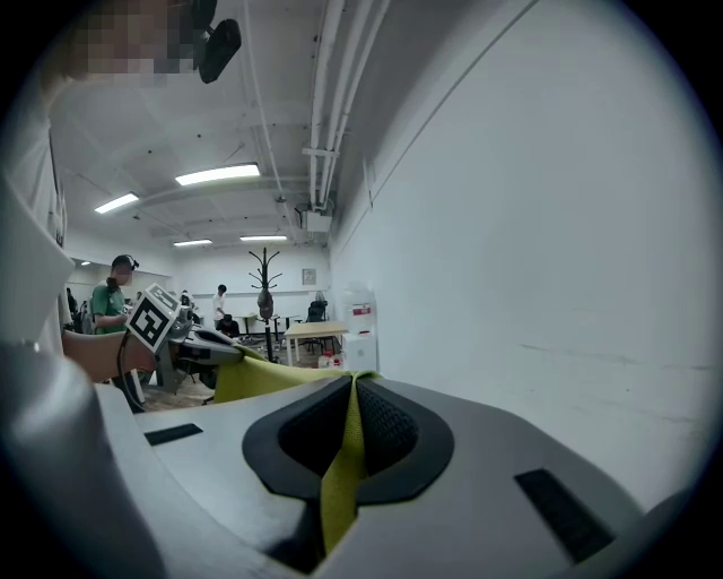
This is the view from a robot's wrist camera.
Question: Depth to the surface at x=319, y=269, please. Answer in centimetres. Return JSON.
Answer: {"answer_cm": 534.0}

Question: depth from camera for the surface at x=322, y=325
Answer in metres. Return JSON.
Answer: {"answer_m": 2.956}

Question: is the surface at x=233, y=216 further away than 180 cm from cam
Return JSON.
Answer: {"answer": true}

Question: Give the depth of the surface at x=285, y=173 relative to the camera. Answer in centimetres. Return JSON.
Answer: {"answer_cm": 263.1}

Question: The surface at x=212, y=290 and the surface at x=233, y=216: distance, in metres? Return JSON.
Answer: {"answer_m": 2.648}

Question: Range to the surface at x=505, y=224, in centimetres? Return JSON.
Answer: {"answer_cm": 42.0}

